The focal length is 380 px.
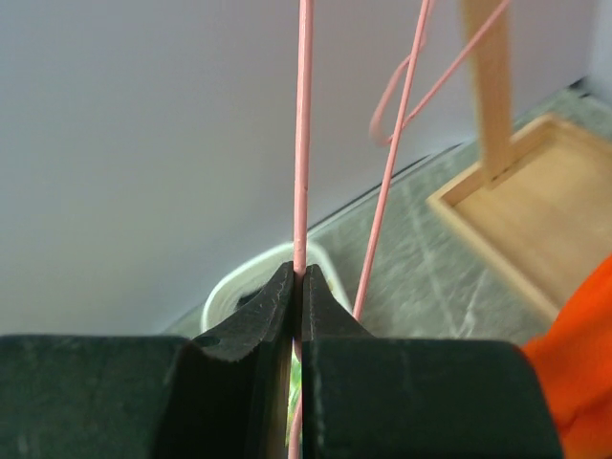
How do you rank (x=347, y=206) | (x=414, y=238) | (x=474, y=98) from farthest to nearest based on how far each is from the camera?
(x=347, y=206), (x=414, y=238), (x=474, y=98)

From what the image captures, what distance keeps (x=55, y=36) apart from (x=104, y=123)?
10.3 cm

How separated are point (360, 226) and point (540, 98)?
393 mm

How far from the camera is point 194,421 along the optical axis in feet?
0.123

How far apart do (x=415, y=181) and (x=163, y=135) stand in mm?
438

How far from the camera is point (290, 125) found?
1.820 feet

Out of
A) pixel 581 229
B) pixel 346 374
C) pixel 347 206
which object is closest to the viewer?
pixel 346 374

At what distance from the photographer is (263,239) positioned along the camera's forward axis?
27.89 inches

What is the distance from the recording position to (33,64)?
15.24 inches

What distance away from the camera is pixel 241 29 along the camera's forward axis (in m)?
0.439

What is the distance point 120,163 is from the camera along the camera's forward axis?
1.637ft

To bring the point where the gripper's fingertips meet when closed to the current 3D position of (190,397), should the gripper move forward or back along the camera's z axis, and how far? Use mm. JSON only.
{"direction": "back", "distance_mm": 113}

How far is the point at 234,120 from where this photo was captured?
0.516 meters

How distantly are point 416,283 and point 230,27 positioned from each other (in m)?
0.442

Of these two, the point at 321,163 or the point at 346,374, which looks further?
the point at 321,163

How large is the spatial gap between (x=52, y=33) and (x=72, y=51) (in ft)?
0.070

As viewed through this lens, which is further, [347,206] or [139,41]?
[347,206]

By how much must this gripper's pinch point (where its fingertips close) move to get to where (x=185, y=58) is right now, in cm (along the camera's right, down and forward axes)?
(-14.4, -21.7, 28.9)

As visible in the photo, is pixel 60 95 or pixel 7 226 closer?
pixel 60 95

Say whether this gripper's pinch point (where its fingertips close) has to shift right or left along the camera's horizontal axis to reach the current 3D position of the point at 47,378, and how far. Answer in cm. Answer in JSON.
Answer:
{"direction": "left", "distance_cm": 1.7}

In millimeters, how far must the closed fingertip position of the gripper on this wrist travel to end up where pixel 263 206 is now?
508

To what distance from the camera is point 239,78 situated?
478 millimetres

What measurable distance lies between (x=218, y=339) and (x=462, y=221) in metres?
0.536

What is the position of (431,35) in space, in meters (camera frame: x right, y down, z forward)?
(0.167, -0.271, 0.526)

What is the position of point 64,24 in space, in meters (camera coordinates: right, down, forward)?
(-0.250, -0.204, 0.373)

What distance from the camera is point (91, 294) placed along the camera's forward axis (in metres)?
0.645

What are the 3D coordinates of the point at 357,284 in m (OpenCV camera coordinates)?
(0.075, 0.096, 0.638)
